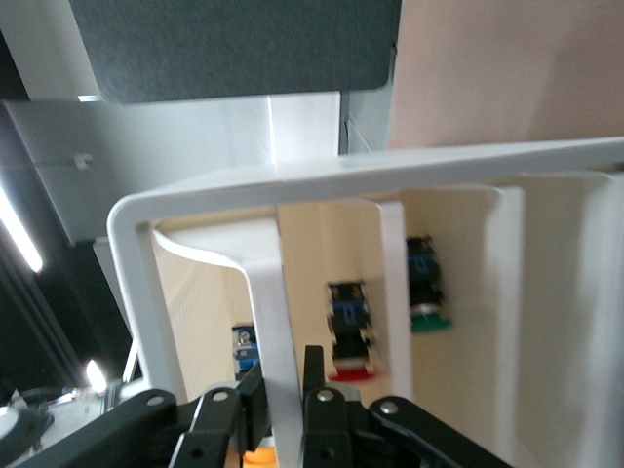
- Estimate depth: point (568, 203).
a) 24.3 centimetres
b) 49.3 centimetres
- a
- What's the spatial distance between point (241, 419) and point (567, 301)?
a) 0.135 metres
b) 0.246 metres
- b
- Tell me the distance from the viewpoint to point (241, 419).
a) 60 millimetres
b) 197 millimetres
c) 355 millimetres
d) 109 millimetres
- d
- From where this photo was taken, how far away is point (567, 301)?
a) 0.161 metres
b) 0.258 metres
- b
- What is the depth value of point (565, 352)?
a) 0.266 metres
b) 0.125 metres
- a
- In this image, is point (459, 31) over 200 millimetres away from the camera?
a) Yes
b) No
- a
